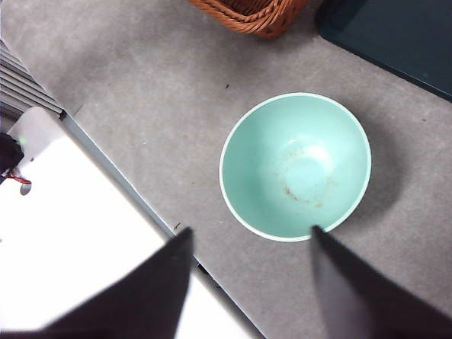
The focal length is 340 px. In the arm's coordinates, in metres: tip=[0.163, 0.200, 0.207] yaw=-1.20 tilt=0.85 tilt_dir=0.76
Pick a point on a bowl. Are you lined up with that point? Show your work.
Bowl: pixel (295, 165)
Where the gripper would land, going straight down: (338, 272)
Gap right in the image ~ -0.030 m
Gap up in the image ~ 0.094 m
Image right, in the arm's axes = (cos(yaw), sin(yaw)) = (cos(-1.20), sin(-1.20)) = (0.362, -0.932)
Image up, in the arm's axes = (-sin(yaw), cos(yaw)) = (0.932, 0.362)
Move = gap right * image right + gap up * image up = -0.030 * (0.362, -0.932) + 0.094 * (0.932, 0.362) = (0.077, 0.062) m
New position = tip + move = (0.163, 0.200) + (0.077, 0.062) = (0.240, 0.262) m
Length of the move = sqrt(0.077**2 + 0.062**2) = 0.099 m
Lined up (within 0.02 m)? 0.099 >= 0.02, so no
